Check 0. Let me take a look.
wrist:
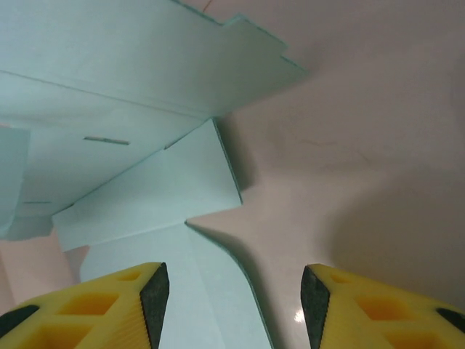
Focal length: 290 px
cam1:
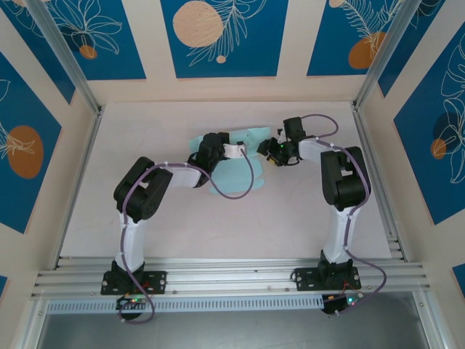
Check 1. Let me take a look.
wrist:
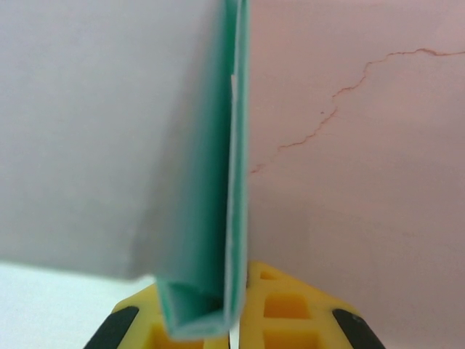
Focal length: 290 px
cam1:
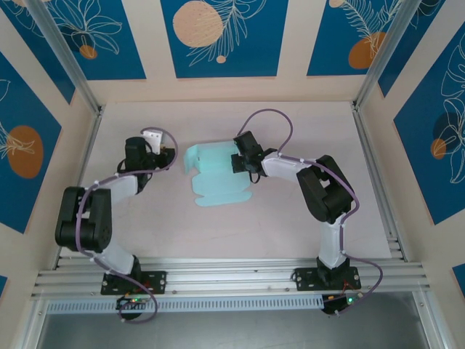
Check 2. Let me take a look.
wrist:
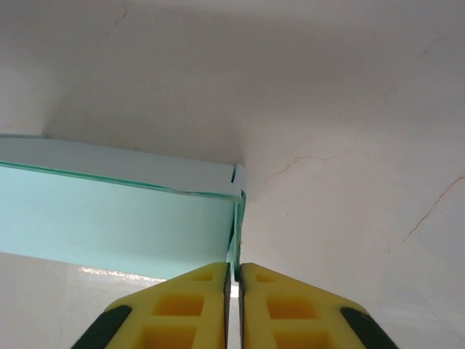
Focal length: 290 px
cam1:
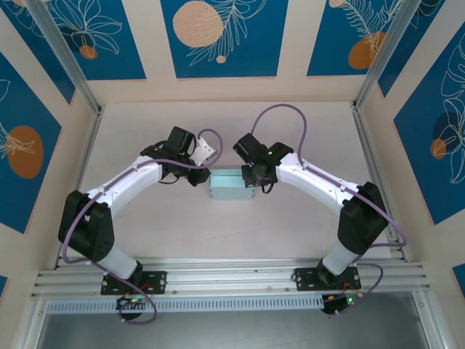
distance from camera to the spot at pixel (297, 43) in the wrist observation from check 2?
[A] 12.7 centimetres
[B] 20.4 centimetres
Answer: B
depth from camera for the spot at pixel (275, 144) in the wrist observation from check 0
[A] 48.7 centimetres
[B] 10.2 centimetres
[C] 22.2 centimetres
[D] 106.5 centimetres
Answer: B
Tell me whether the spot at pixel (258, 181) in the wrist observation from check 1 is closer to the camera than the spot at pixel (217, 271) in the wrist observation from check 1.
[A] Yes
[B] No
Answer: B
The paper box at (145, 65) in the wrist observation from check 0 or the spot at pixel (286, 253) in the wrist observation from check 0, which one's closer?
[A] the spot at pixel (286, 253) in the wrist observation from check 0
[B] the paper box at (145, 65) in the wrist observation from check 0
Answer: B
